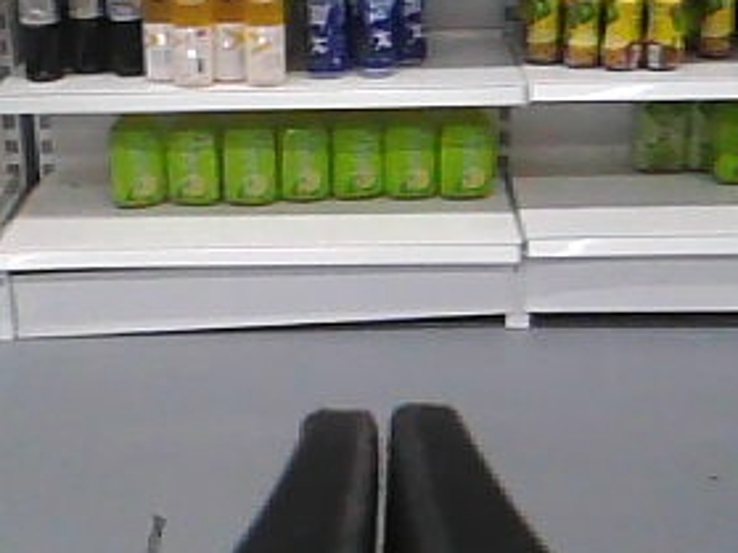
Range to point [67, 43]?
218.2 centimeters
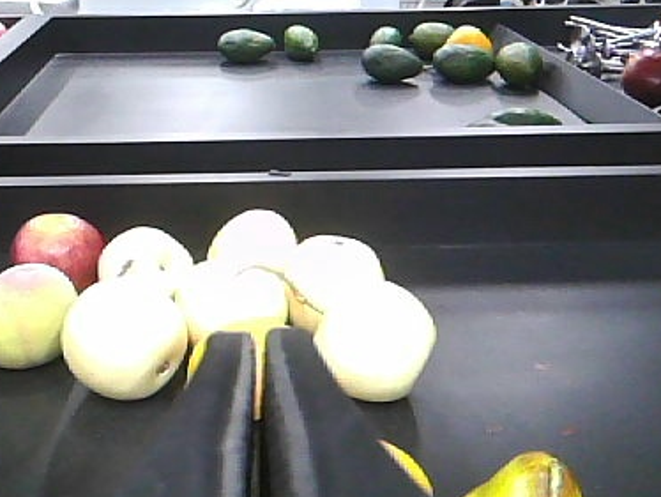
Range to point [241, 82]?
136.6 centimeters
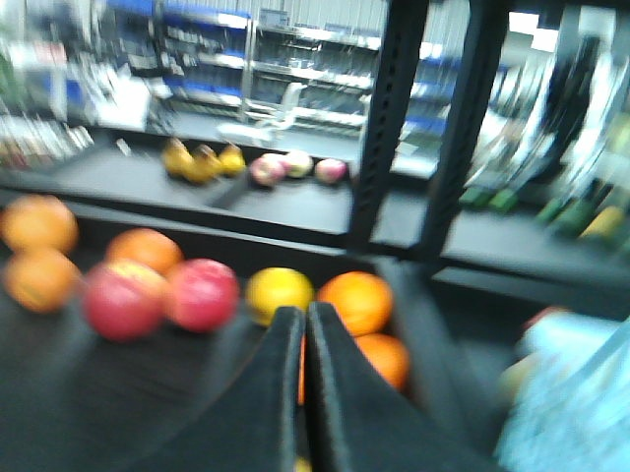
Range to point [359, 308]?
65.3 centimeters
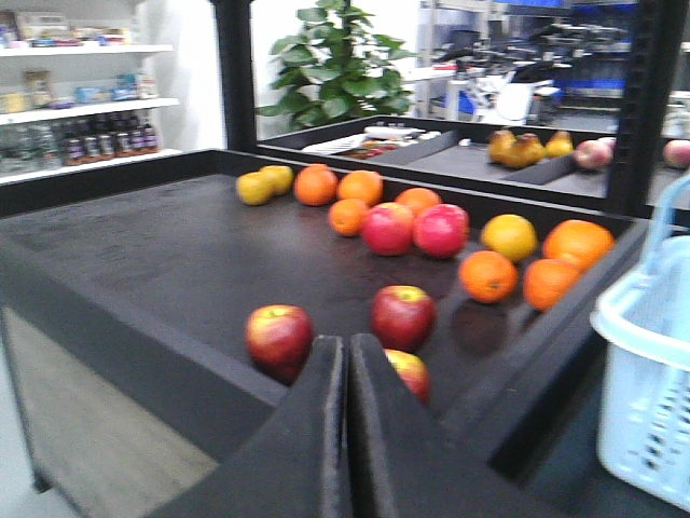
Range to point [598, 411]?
51.6 centimeters
